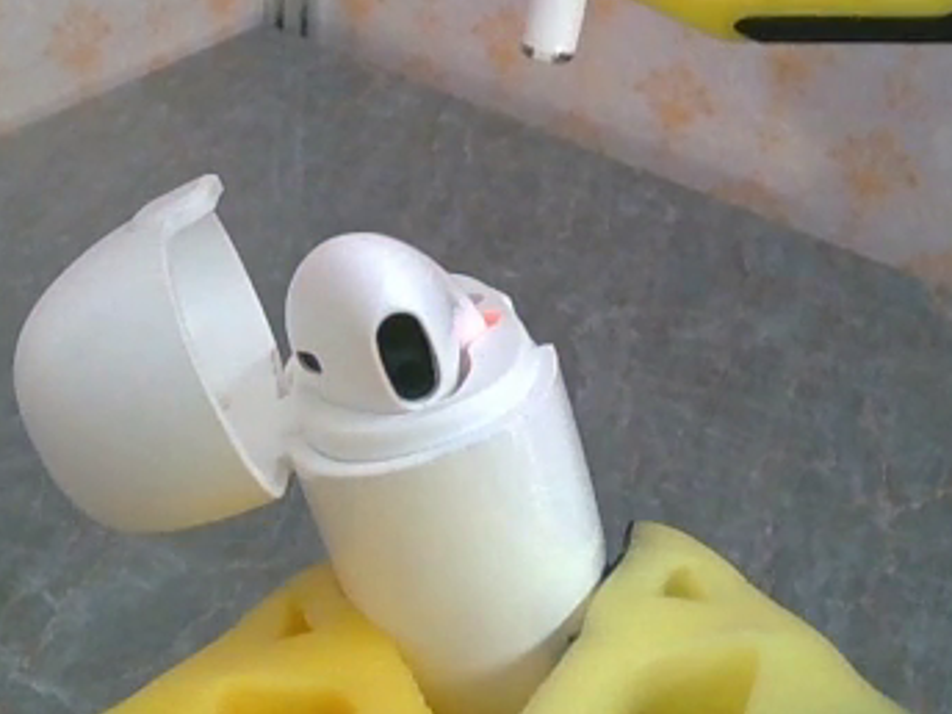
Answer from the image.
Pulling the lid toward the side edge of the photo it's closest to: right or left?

left

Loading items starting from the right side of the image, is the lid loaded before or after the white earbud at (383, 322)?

after

